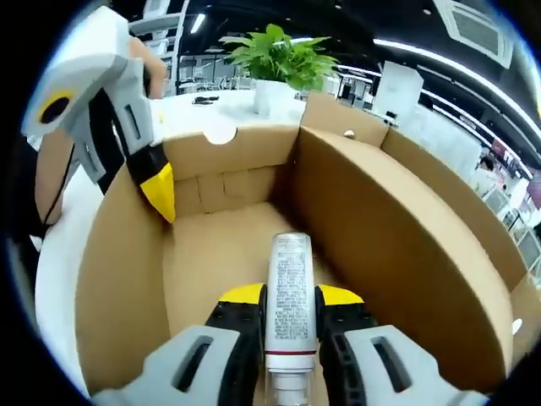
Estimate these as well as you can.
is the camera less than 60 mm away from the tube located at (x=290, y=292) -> no
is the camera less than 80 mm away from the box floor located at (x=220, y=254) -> no
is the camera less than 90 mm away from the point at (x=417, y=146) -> no
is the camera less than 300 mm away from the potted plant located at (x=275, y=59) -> no
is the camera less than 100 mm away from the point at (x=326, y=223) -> no
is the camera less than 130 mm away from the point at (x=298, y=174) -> no
